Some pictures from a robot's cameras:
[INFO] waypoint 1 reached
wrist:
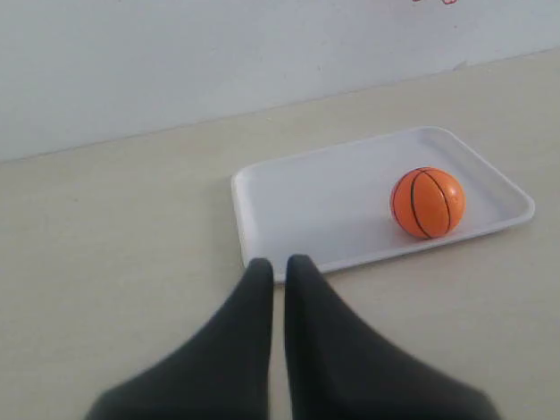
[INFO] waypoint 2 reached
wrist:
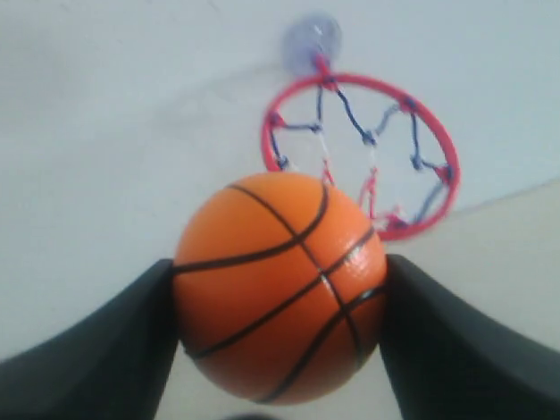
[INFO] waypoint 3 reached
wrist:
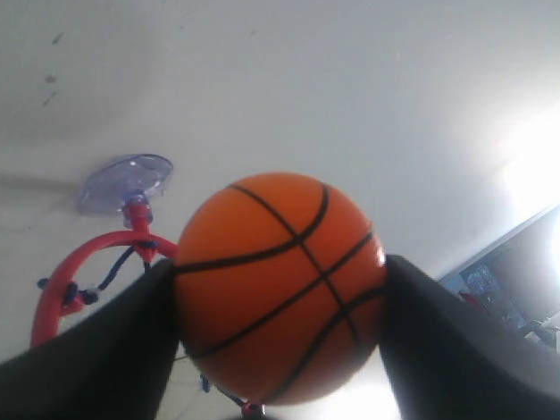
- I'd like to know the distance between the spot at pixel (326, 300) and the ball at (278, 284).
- Looks like 1.0 centimeters.
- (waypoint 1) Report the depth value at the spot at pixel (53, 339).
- Looks like 36.9 centimeters.
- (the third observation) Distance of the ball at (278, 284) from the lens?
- 9.0 centimeters or so.
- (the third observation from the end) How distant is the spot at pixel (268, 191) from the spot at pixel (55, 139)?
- It comes to 38.7 centimeters.
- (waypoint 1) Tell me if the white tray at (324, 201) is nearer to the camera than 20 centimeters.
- No
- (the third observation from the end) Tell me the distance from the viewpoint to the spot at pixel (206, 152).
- Estimated at 60.5 centimeters.
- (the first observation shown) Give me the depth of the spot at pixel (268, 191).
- The depth is 49.4 centimeters.
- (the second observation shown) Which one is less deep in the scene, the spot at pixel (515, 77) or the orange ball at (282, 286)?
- The orange ball at (282, 286), I think.
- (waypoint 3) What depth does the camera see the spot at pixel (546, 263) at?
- 110.0 centimeters, roughly.
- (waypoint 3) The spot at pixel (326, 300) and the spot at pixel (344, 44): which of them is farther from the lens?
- The spot at pixel (344, 44) is the farther one.
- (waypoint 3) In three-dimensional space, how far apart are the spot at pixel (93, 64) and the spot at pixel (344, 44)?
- Close to 10.3 centimeters.
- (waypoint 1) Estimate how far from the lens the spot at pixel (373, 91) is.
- The spot at pixel (373, 91) sits about 67.7 centimeters away.
